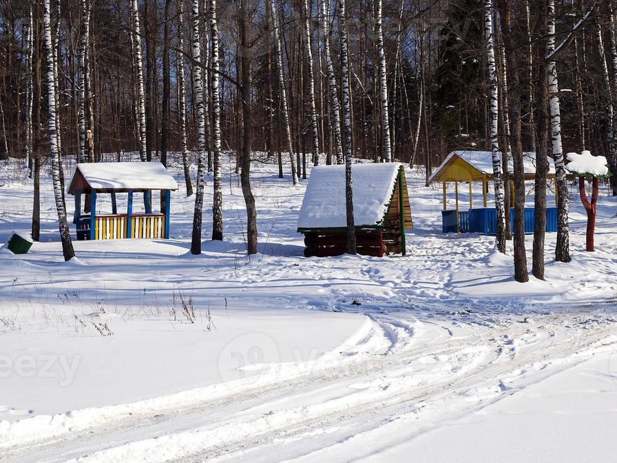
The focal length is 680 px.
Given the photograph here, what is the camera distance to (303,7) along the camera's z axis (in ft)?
91.5

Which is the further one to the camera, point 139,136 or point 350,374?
point 139,136

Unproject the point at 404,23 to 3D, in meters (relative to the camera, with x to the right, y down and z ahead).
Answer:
(1.51, -3.28, 10.76)

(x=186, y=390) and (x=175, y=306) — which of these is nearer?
(x=186, y=390)

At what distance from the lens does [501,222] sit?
55.9 ft

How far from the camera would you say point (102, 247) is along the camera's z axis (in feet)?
57.6

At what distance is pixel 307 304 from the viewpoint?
10893mm

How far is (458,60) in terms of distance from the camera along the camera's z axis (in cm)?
3327

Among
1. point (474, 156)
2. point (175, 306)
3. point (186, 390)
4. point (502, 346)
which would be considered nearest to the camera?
point (186, 390)

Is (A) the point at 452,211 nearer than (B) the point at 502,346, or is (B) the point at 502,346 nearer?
(B) the point at 502,346

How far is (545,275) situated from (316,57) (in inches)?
1201

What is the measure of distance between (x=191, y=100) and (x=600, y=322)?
1355 inches

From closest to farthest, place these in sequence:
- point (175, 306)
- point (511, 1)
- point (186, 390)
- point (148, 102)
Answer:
point (186, 390), point (175, 306), point (511, 1), point (148, 102)

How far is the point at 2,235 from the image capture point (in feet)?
67.4

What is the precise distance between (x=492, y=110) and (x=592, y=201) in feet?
10.5

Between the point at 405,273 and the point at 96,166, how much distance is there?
35.8 feet

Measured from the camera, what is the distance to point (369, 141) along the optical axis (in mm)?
46569

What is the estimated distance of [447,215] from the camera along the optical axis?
23.4 m

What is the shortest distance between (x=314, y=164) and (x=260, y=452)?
2593cm

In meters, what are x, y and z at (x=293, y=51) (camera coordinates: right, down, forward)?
(-0.96, -11.05, 41.50)

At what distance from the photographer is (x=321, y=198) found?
1802 centimetres

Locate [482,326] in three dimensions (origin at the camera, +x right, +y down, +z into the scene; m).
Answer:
(2.26, 1.23, 9.19)

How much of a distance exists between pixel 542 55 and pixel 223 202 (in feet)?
50.6
